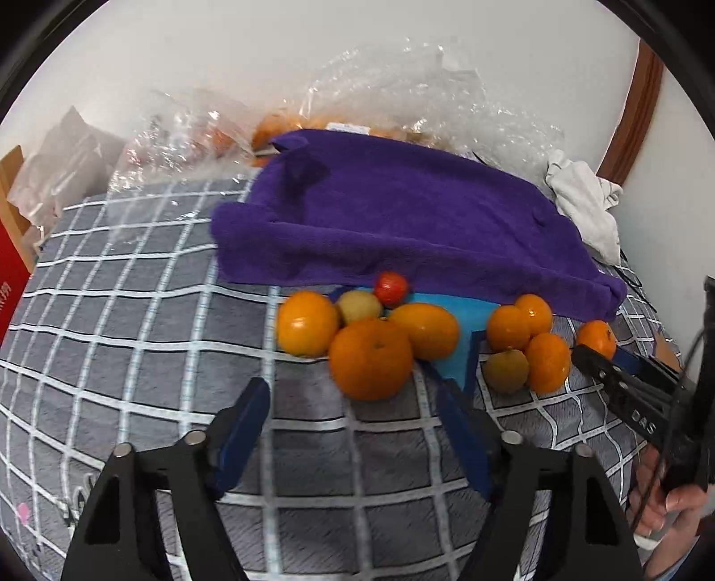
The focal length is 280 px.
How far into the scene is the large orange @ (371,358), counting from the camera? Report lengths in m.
It's roughly 0.121 metres from the lens.
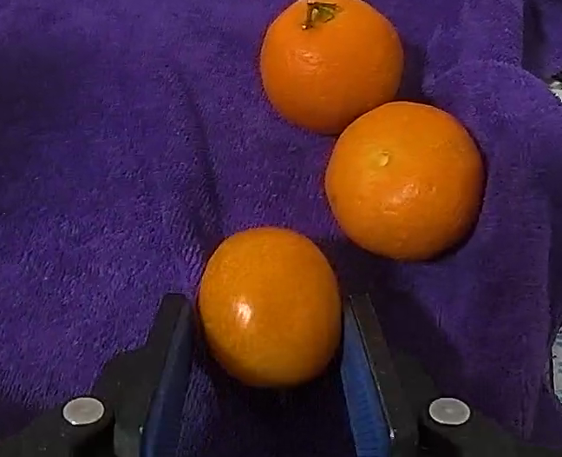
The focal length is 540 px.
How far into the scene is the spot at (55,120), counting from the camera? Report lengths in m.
It's roughly 0.168 metres from the lens.
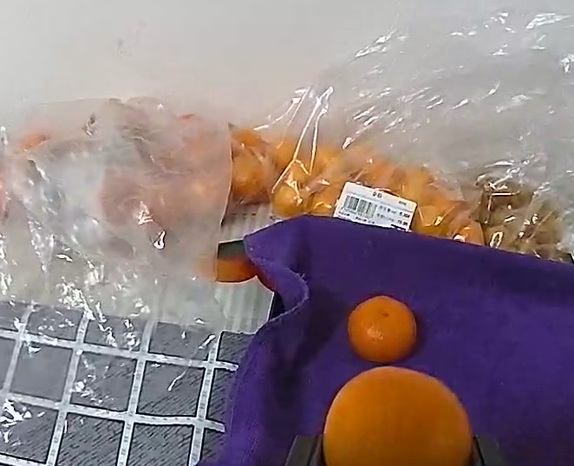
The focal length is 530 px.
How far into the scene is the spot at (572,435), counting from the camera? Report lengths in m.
It's roughly 0.282 metres from the lens.
